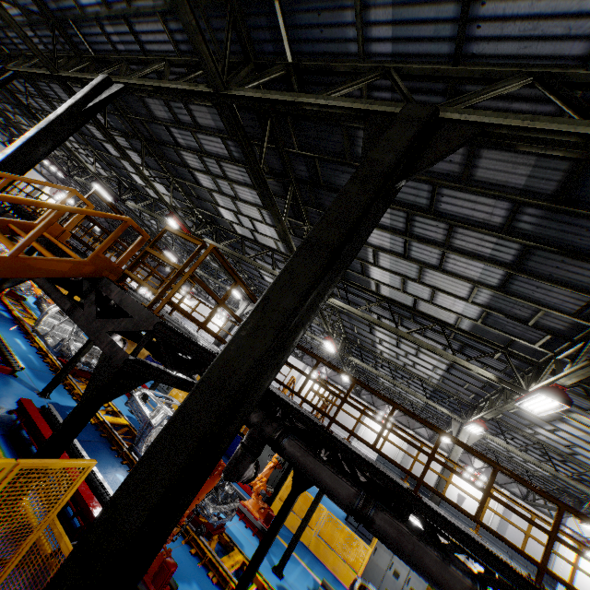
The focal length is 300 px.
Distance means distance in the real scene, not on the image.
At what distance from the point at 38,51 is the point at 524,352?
54.9ft

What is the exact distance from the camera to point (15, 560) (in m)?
3.53

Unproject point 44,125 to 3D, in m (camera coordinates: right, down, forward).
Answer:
(-5.66, -3.82, 6.67)

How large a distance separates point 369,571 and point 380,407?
62.8 feet

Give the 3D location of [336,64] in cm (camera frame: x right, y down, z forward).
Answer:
(67, -375, 480)

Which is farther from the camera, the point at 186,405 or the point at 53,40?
the point at 53,40

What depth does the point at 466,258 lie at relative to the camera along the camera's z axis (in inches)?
273

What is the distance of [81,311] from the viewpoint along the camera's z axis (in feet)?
15.1

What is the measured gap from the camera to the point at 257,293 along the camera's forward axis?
913 inches

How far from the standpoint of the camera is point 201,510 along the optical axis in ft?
25.9

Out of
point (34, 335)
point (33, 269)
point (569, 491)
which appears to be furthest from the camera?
point (569, 491)

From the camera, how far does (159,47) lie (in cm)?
712

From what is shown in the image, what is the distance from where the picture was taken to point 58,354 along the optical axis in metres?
11.6

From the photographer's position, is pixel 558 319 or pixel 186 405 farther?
pixel 558 319

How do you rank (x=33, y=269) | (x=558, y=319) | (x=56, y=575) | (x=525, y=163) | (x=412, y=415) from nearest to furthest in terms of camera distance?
(x=56, y=575) < (x=33, y=269) < (x=525, y=163) < (x=412, y=415) < (x=558, y=319)

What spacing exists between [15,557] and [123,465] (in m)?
5.72

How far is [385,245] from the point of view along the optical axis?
8352mm

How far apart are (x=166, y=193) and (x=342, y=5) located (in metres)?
14.1

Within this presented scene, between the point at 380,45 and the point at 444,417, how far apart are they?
22.4 m

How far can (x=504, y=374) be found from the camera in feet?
34.1

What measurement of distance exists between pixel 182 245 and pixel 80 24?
1681cm

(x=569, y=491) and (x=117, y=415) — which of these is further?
(x=569, y=491)

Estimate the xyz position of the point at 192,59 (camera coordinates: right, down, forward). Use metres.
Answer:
(-2.29, -5.24, 6.56)
